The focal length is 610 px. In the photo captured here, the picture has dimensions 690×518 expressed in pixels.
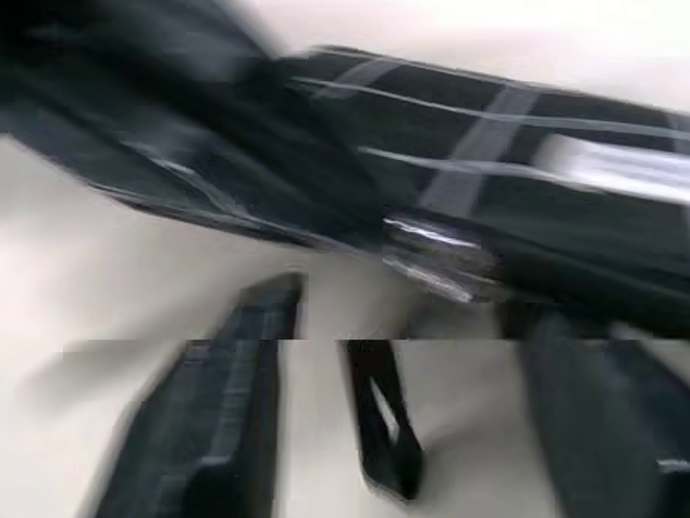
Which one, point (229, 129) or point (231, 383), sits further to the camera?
point (229, 129)

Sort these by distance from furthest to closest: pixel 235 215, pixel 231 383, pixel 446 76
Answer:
pixel 446 76 > pixel 235 215 > pixel 231 383

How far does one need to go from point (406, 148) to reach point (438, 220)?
1.7cm

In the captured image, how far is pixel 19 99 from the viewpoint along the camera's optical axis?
0.096 m

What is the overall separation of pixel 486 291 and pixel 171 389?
0.154 ft

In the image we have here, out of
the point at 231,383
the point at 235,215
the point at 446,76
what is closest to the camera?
the point at 231,383

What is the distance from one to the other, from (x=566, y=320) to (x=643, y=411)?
0.066ft

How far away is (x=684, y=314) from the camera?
0.081 metres

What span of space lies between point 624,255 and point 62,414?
0.127 m

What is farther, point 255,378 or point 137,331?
point 137,331

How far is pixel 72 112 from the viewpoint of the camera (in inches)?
3.71

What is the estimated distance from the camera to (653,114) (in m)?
0.115

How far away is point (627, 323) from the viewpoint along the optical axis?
8.5 cm

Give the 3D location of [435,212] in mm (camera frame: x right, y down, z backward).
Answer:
(13, -7, -87)

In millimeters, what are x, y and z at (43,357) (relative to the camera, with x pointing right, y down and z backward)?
(-74, 24, -151)

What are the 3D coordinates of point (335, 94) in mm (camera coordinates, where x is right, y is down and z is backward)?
(-2, -29, -107)

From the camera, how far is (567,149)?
0.338ft

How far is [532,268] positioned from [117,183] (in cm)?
6.4

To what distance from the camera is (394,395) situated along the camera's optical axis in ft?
0.434

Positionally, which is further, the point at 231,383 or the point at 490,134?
the point at 490,134

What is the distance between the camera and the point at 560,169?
0.321 feet

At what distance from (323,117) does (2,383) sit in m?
0.107

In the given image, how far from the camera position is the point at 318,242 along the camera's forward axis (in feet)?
0.320
